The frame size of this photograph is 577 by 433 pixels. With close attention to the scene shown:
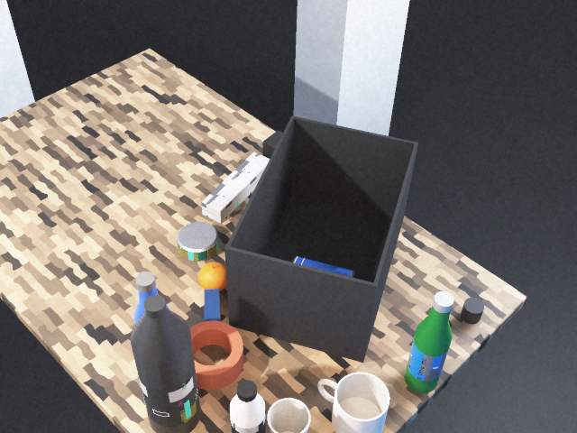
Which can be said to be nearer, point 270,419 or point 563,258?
point 270,419

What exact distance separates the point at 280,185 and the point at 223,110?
428 mm

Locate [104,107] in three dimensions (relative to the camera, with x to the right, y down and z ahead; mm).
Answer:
(-467, -275, 1814)

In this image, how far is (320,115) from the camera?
2720mm

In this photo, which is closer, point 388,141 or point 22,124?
point 388,141

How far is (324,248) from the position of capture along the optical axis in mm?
1493

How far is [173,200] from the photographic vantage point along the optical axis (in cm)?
158.6

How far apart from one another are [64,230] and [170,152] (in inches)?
12.70

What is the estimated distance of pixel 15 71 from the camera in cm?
258.0

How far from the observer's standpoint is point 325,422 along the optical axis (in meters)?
1.219

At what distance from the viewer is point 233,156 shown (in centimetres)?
169.4

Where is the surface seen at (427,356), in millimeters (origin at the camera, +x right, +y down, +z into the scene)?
(230, 232, 1183)

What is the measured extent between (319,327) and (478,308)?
0.315 meters

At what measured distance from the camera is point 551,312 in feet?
7.941

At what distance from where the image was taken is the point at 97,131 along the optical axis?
1748 mm

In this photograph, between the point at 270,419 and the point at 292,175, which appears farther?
the point at 292,175

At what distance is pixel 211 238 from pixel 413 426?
1.017 metres
